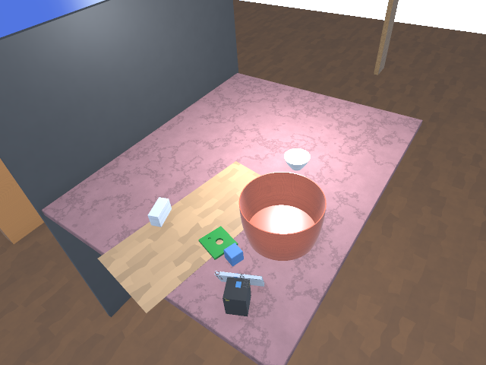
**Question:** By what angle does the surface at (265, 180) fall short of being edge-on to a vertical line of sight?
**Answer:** 1°.

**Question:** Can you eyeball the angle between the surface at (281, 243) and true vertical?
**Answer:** 2°.

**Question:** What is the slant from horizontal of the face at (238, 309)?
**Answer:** 90°.

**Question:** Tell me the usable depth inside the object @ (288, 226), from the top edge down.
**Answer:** 13.7 cm.

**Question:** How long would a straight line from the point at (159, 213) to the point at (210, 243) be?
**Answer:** 20.2 cm.

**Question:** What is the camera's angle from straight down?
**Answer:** 47°.

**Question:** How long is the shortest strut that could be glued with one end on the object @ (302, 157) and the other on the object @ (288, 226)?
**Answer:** 15.0 cm.

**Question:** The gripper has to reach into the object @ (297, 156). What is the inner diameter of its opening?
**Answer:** 8.8 cm.

